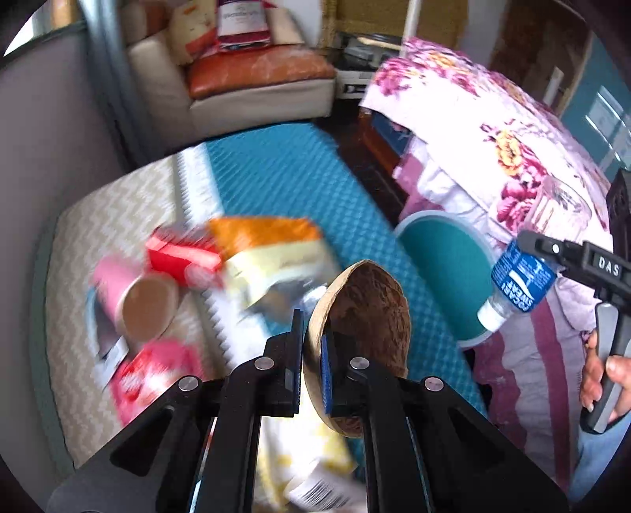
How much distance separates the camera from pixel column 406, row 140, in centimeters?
Roughly 59.0 cm
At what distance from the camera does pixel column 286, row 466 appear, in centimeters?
Roughly 16.0 cm
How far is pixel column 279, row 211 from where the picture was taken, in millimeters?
Roughly 292 mm
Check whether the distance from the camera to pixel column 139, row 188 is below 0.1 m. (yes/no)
No
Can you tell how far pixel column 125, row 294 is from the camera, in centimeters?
Roughly 15.6 cm
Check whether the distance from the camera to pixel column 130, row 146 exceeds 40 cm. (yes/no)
Yes
